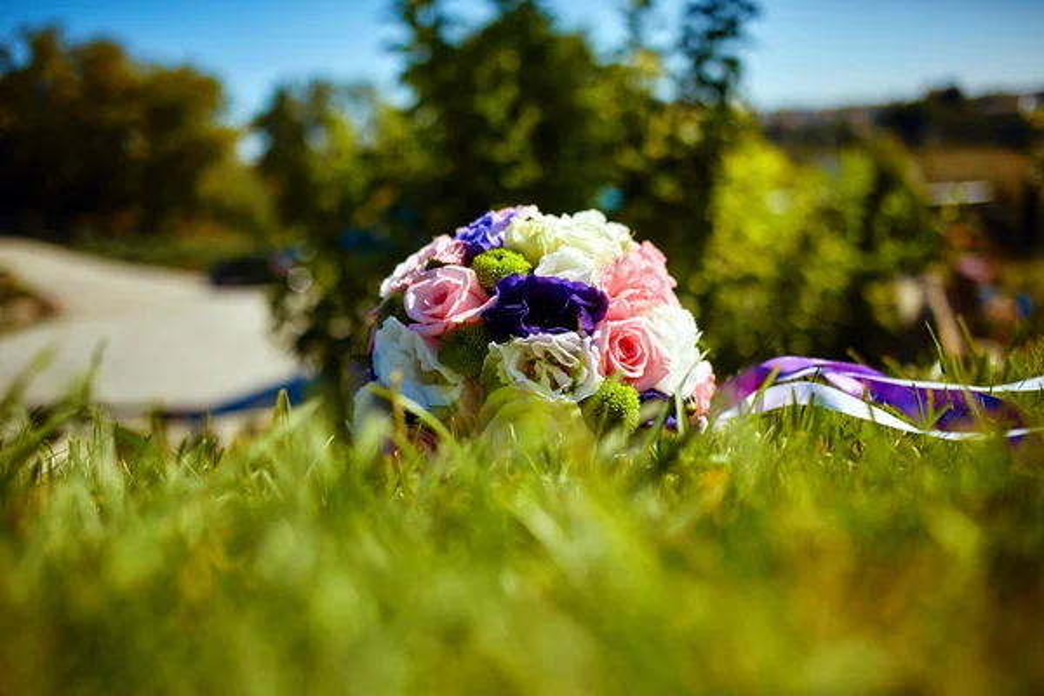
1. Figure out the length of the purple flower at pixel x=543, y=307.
8.2 cm
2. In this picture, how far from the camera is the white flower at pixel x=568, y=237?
67.2 cm
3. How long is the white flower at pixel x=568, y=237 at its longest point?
8.7 cm
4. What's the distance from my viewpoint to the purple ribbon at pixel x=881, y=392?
65.5 cm
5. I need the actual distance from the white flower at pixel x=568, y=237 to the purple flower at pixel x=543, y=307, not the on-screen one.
6.4 cm
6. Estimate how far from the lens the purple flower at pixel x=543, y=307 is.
63.6 cm
